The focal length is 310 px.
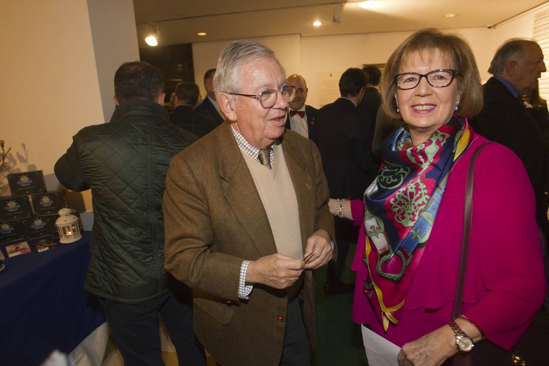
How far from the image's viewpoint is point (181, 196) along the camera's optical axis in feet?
3.66

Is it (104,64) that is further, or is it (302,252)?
(104,64)

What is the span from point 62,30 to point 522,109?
323 cm

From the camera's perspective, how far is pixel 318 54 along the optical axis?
7.98 m

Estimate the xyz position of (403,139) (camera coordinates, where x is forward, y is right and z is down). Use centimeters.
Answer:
(133, 55, -19)

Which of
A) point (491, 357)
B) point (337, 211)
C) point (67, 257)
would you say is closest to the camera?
point (491, 357)

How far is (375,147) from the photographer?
3.46 meters

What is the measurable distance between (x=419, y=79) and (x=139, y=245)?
152cm

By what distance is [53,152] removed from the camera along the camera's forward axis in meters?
2.32

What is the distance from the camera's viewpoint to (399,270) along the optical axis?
3.73 ft

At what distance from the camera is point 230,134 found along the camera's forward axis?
125 cm

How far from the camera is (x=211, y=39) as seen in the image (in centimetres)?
757

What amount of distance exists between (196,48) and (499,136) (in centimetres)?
746

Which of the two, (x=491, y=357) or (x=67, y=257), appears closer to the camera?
(x=491, y=357)

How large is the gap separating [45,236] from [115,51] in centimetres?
145

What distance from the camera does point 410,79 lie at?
3.94ft

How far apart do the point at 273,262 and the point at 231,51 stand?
2.57ft

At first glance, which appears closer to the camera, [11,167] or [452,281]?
[452,281]

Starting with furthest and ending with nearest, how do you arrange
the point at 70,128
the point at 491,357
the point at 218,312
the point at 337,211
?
the point at 70,128 → the point at 337,211 → the point at 218,312 → the point at 491,357

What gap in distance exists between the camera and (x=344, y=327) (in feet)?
8.77

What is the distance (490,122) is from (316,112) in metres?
1.78

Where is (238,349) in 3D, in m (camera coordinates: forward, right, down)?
(1.26, -0.14, 0.68)

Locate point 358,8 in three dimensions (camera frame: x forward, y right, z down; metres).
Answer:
(5.62, 1.53, -3.17)
